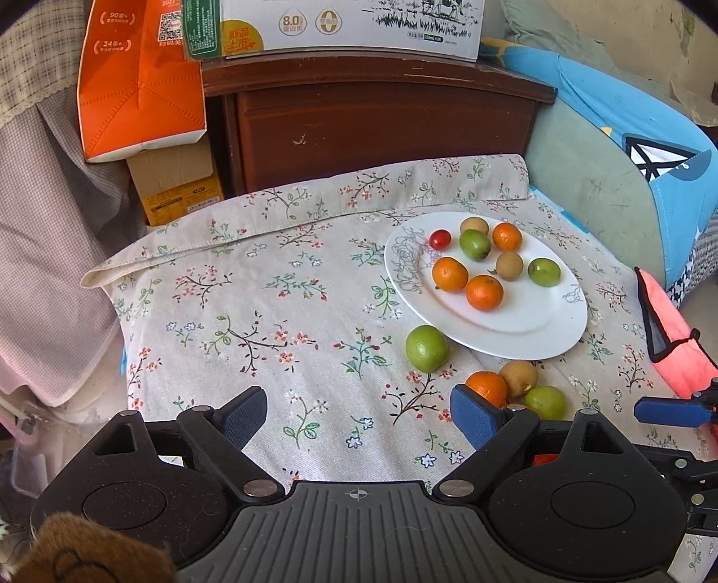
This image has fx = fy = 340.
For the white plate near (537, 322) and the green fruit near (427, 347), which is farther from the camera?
the white plate
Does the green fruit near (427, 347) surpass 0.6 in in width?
yep
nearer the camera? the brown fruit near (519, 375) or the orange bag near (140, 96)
the brown fruit
